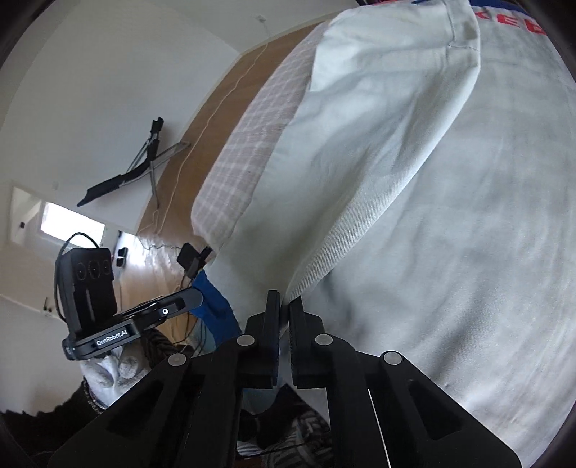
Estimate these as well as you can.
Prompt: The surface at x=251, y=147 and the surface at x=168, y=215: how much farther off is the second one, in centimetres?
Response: 114.3

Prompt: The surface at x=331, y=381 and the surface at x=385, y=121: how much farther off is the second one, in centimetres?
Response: 8.9

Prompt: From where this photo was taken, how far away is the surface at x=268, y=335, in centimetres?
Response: 8.3

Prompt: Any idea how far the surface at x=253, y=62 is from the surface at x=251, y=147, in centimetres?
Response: 181.9

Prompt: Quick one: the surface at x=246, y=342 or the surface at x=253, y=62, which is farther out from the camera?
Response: surface at x=253, y=62

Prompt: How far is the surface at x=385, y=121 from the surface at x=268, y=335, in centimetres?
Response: 17.6

